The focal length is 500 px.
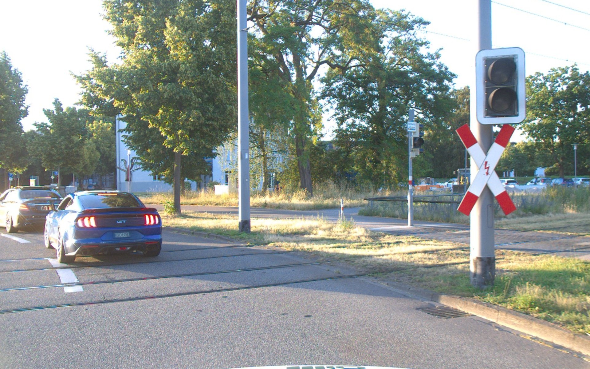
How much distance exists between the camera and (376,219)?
19.0m

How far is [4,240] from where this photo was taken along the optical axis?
13.7 meters

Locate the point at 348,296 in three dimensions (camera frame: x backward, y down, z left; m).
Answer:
(-6.74, 1.49, -0.66)

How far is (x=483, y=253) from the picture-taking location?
10927 millimetres

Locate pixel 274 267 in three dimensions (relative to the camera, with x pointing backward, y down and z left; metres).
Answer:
(-9.24, 1.52, 0.47)

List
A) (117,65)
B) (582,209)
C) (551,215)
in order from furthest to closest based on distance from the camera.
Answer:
(582,209), (551,215), (117,65)

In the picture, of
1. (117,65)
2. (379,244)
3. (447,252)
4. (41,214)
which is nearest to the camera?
(447,252)

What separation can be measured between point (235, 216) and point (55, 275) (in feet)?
41.7

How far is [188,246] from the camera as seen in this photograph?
12.1m

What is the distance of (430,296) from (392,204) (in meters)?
17.0

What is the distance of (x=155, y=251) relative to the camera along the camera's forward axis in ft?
31.9

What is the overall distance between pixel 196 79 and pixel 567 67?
66.0 m

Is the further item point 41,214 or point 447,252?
point 41,214

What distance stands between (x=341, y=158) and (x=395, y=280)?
100 feet

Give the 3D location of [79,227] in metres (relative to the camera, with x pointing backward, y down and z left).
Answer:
(-8.86, 0.78, 3.93)

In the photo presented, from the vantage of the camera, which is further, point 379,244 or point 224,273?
point 379,244

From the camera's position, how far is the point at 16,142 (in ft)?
105

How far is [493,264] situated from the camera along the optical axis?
358 inches

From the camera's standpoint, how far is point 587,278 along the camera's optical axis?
22.8 feet

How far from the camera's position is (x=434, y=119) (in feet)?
111

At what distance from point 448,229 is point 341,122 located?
65.3ft

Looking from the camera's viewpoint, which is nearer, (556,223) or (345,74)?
(556,223)

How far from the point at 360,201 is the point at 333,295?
20398mm
